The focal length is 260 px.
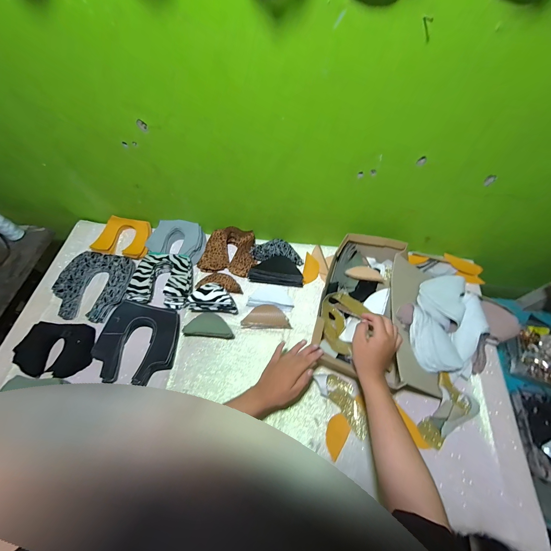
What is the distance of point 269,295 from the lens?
71.3 cm

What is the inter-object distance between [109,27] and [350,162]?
17.88 inches

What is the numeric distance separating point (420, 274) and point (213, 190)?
0.580 meters

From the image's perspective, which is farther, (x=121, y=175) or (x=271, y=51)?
(x=121, y=175)

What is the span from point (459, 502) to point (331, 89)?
2.576ft

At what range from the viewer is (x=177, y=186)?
66.5 cm

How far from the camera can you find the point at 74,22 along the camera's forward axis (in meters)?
0.395

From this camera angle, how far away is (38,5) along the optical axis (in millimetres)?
378

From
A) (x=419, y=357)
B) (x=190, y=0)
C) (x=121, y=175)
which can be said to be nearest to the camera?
(x=190, y=0)

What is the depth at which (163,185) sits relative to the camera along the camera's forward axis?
660 mm

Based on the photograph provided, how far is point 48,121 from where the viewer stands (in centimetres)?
57.2

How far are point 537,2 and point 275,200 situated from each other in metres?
0.493

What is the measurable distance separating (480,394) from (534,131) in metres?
0.527

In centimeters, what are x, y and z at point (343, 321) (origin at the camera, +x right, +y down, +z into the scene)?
(16.6, 11.2, 64.1)

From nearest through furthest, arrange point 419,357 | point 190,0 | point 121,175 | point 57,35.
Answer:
point 190,0 → point 57,35 → point 419,357 → point 121,175

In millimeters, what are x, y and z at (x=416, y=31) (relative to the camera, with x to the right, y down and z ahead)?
(188, -325, 351)

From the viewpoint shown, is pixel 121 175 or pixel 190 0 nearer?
pixel 190 0

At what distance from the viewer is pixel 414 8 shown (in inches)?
13.11

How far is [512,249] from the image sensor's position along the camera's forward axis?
0.708m

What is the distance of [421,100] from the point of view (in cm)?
42.4

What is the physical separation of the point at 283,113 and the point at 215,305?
0.437m

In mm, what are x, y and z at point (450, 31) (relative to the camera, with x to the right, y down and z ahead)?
(229, -319, 345)

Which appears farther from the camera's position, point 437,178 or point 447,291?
point 447,291
